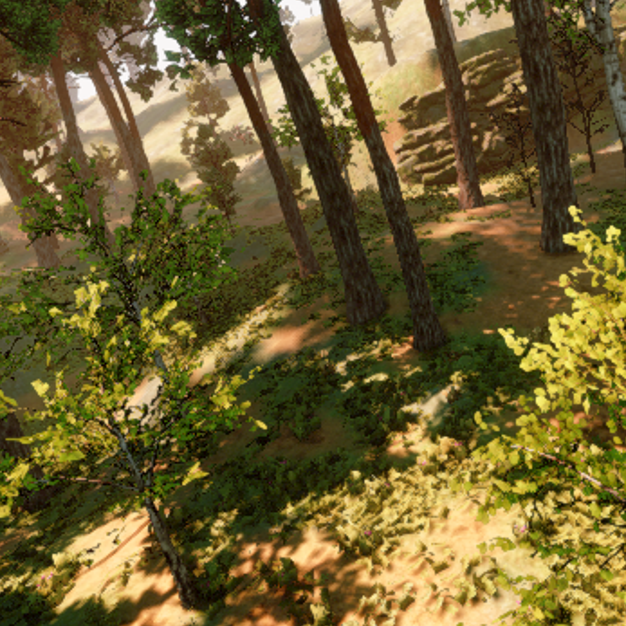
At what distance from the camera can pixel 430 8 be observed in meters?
24.0

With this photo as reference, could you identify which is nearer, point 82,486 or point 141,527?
point 141,527

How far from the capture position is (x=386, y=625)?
8596 mm

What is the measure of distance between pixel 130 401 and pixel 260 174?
96.5ft

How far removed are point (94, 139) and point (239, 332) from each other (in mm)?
69583

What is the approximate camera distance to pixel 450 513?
1018 centimetres

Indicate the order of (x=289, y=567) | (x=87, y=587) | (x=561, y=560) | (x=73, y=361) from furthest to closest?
(x=73, y=361) > (x=87, y=587) > (x=289, y=567) > (x=561, y=560)

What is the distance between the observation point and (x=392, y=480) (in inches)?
451

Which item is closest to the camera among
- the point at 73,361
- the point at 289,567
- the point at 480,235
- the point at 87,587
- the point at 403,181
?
the point at 289,567

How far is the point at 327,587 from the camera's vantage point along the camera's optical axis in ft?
31.8

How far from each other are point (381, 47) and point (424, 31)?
17.9ft

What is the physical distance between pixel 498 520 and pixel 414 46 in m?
58.1

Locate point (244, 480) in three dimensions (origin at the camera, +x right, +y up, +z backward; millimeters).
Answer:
(-1416, -3630, -13482)

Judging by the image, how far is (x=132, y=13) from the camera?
31724mm

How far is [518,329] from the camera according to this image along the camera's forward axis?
1524 cm

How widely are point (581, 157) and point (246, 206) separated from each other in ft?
75.6

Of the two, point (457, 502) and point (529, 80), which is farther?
point (529, 80)

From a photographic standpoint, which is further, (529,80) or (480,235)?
(480,235)

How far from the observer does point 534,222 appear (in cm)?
2165

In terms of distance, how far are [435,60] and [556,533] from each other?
116 feet

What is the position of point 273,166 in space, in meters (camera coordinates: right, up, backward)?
(-1.43, 5.68, -22.04)

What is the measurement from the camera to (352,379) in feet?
51.2

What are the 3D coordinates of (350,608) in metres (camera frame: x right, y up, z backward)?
(0.64, -4.38, -9.14)
